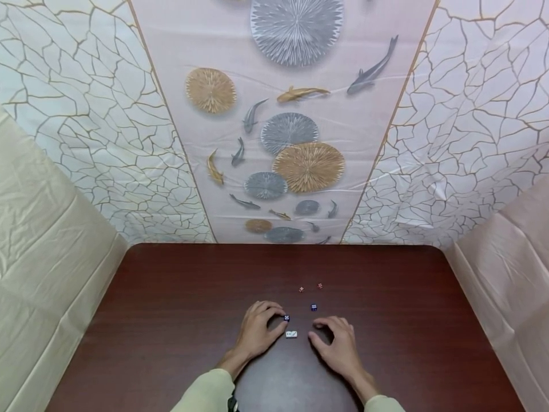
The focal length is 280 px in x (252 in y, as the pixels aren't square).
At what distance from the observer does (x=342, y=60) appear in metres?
0.406

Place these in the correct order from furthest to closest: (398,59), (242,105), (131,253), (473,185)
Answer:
(131,253)
(473,185)
(242,105)
(398,59)

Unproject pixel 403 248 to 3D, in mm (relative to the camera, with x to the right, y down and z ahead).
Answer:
(416, 153, 869)

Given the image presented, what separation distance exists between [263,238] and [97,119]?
0.516 metres

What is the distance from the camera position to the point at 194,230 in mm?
830

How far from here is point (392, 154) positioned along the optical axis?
0.544m

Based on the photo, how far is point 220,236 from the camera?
0.860 metres

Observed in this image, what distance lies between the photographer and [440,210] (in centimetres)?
64.7

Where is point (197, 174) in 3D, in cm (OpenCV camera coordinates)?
(-17.1, -7.8, 62.8)

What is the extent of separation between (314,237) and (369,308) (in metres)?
0.266

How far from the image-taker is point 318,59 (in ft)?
1.322

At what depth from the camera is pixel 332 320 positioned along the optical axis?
646 millimetres

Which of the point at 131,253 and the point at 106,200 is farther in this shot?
the point at 131,253

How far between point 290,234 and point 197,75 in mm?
530

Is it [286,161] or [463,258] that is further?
[463,258]

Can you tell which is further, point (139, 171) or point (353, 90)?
point (139, 171)

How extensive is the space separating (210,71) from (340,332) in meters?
0.617

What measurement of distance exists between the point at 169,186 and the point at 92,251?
0.271 meters

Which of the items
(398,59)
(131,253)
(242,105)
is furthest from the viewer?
(131,253)

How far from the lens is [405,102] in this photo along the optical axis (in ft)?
1.496

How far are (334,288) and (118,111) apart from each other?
0.684 m

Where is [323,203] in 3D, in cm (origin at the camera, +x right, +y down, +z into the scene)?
(12.1, -0.8, 67.8)

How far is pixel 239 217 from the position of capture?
0.754 meters
